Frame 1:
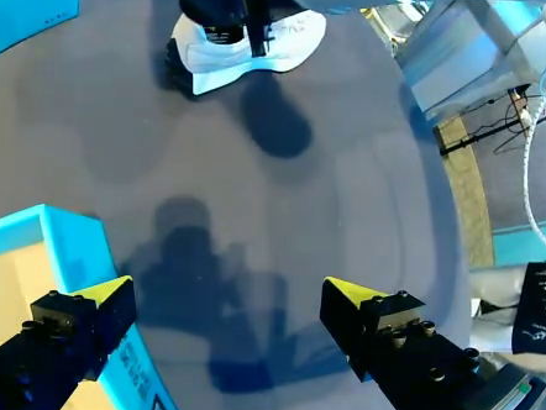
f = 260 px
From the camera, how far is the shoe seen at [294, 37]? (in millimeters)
Maybe 346 millimeters.

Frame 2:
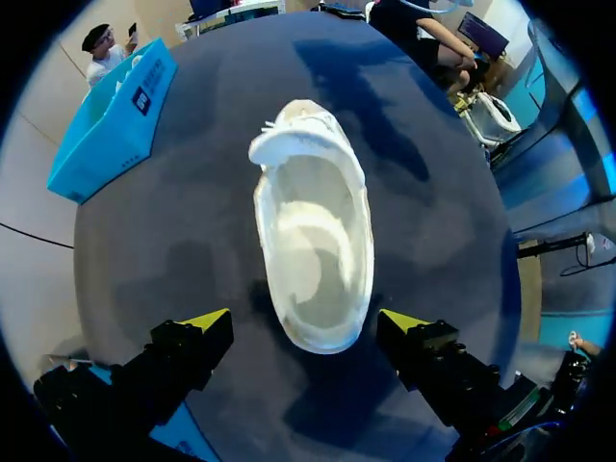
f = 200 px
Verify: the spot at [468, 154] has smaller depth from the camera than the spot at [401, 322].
No.

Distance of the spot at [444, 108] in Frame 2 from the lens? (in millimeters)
The camera is 293 millimeters from the spot at [444, 108] in Frame 2.

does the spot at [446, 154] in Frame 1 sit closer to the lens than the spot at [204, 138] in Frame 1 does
No.

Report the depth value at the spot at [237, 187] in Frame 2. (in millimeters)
It's about 260 millimeters away.

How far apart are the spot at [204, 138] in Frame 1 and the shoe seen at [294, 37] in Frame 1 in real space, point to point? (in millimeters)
About 215 millimeters.

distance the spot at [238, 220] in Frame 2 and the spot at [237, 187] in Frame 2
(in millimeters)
I get 48 millimeters.

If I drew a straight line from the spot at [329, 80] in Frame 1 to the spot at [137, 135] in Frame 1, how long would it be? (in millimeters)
I get 331 millimeters.

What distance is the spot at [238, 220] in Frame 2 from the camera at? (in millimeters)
The camera is 251 millimeters from the spot at [238, 220] in Frame 2.

